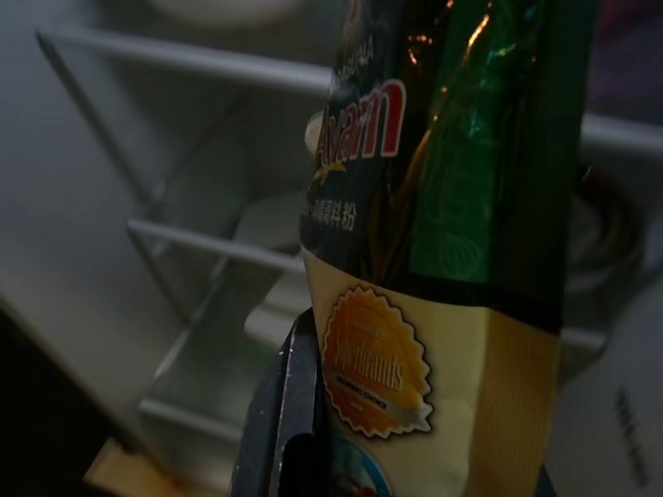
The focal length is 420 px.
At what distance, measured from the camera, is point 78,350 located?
0.425m

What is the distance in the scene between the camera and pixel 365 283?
0.208 feet

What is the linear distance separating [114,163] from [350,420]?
0.426 m

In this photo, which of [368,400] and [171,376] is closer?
[368,400]

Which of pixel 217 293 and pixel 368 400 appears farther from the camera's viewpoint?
pixel 217 293

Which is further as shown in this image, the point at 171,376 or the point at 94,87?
the point at 171,376

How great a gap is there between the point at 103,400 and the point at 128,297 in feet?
0.408

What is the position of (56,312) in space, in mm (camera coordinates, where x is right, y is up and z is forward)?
(-257, -62, 387)

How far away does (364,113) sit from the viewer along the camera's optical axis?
6.9cm

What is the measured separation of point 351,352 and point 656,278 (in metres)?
0.340

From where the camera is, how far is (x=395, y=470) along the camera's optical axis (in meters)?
0.060

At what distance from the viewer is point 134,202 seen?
1.488 ft

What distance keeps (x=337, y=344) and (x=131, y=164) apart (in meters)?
0.436

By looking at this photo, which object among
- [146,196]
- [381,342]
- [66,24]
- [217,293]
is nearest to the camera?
[381,342]

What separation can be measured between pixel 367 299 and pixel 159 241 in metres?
0.499

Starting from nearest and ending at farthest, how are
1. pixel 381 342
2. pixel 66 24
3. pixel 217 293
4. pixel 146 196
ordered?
pixel 381 342 < pixel 66 24 < pixel 146 196 < pixel 217 293

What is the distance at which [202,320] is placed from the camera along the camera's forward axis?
649 millimetres

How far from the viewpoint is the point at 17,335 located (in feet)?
1.255

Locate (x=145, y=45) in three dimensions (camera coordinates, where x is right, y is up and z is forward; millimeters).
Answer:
(-119, 128, 264)

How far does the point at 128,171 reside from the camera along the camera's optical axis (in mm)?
436

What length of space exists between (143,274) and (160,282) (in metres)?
0.041

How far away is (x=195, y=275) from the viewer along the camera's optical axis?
0.626 meters

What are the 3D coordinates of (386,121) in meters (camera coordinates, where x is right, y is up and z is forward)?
(0.008, 0.019, 0.063)
